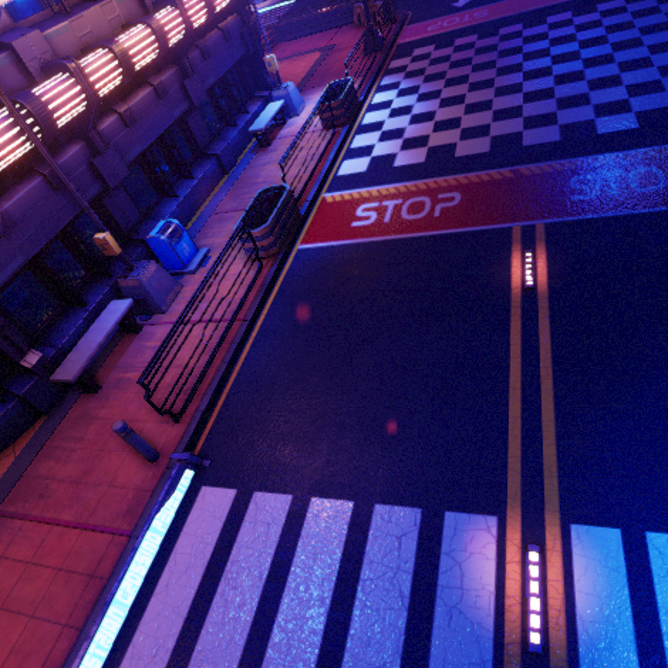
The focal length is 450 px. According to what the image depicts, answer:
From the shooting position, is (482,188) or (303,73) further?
(303,73)

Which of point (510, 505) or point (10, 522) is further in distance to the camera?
point (10, 522)

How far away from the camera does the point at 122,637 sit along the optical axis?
6.24 m

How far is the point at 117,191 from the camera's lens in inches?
517

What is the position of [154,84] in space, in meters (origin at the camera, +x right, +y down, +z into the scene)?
(-5.07, -7.00, 13.99)

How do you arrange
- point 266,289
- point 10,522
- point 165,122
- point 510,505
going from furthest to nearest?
point 165,122
point 266,289
point 10,522
point 510,505

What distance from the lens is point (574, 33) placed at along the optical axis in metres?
17.5

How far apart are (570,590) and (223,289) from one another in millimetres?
9618

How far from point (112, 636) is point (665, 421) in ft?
27.6

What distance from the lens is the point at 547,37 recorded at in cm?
1800

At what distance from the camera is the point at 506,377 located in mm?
7485

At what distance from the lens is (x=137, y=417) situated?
9.22m

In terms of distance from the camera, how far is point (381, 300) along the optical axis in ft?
32.4

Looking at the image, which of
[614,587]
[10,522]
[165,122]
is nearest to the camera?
[614,587]

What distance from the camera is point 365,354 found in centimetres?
885

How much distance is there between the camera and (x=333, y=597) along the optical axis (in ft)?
18.9

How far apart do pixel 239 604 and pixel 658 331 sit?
25.4 ft

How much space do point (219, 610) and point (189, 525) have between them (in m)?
1.56

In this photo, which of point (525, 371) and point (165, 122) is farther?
point (165, 122)

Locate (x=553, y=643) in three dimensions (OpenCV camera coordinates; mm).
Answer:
(2482, 3492, 4699)

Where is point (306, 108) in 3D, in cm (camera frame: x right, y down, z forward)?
(-107, -907, 1968)

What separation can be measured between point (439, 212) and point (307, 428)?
6.75m

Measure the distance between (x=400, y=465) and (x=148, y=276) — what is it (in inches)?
313
